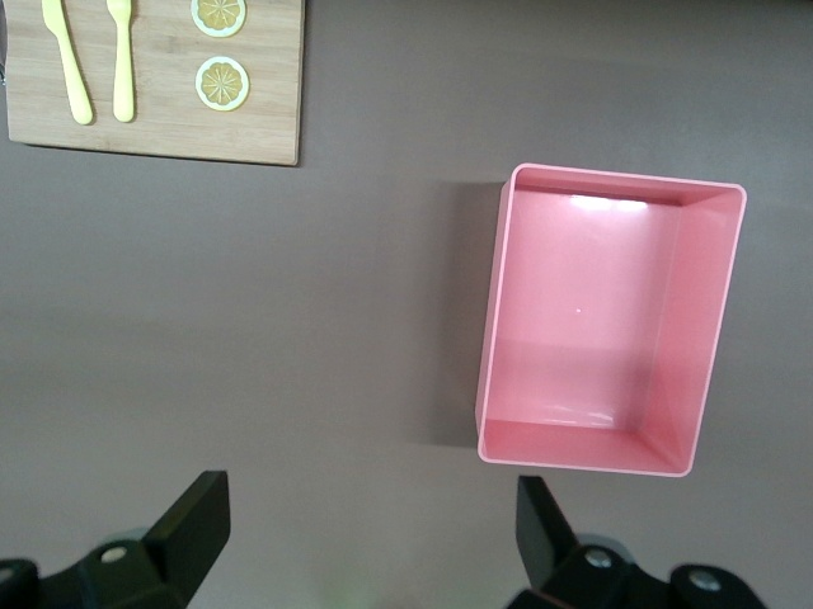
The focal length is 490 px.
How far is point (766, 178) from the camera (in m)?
0.582
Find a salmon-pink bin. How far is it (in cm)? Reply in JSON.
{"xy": [611, 272], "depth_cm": 60.1}
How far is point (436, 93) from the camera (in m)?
0.565
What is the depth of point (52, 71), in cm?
55.4
